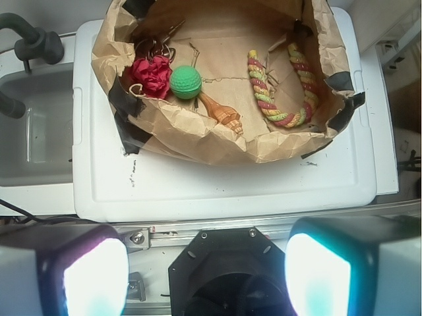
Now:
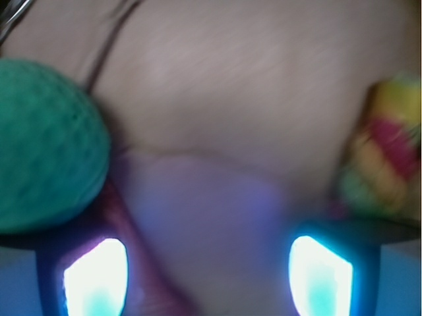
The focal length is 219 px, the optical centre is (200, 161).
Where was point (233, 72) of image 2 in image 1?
[224, 59]
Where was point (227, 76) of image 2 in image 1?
[223, 60]
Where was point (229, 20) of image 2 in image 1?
[220, 49]
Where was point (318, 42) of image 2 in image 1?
[240, 47]
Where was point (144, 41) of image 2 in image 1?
[204, 58]
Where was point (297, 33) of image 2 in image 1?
[235, 47]
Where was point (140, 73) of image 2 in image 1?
[205, 64]
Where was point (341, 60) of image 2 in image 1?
[246, 49]
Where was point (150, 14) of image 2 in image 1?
[203, 53]
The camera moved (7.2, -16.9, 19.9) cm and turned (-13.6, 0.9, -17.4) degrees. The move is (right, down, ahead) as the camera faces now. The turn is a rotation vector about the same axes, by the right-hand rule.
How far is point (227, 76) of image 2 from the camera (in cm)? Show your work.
In image 1: (223, 60)
Lens distortion: small
Without the rotation = (223, 60) rotated by (13.6, -0.9, 17.4) degrees = (265, 3)
Parallax in y = 3 - 76 = -73 px
Pixels from centre = 3 - 161 = -158 px
Depth = (focal length × move down - pixels from centre × move ahead) / parallax = (219 × (-16.9) - (-158) × 19.9) / (-73) = (-3701.1 - (-3144.2)) / (-73) = -556.9 / (-73) = 7.6 cm
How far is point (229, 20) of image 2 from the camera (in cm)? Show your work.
In image 1: (220, 49)
Lens distortion: too large to triangulate
Depth by eye ≈ 6.5 cm
